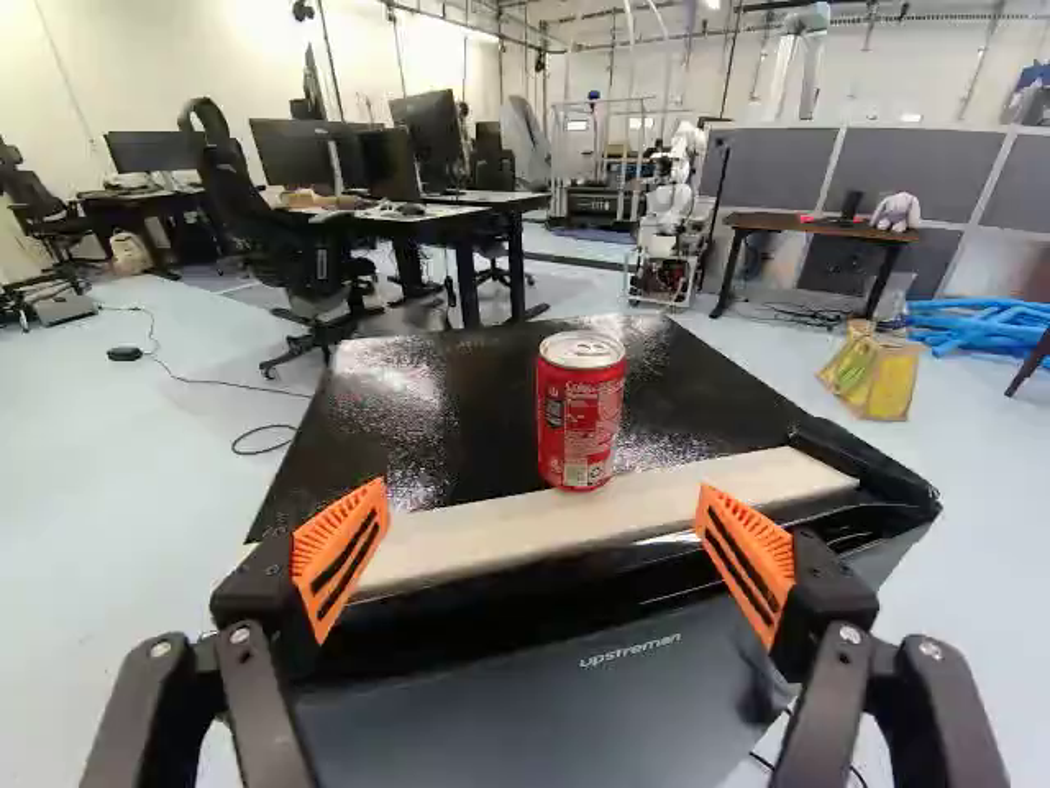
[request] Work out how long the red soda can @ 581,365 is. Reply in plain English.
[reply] The physical length of the red soda can @ 581,365 comes to roughly 0.11 meters.
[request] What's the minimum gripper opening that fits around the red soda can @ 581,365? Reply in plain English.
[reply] The width of the red soda can @ 581,365 is 0.05 meters.
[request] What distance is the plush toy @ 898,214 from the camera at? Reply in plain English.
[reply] The range from the camera to the plush toy @ 898,214 is 2.23 meters.
